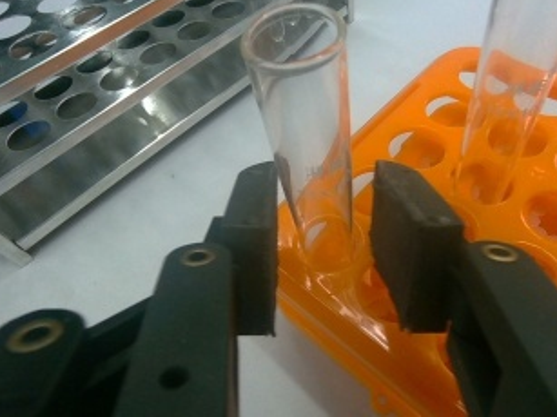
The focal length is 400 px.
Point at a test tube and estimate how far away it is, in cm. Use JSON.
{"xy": [539, 8], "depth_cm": 6.5}
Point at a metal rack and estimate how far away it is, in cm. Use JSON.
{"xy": [146, 62], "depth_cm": 18.3}
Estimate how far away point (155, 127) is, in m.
0.199
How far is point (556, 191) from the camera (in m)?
0.111
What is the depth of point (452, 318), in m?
0.074
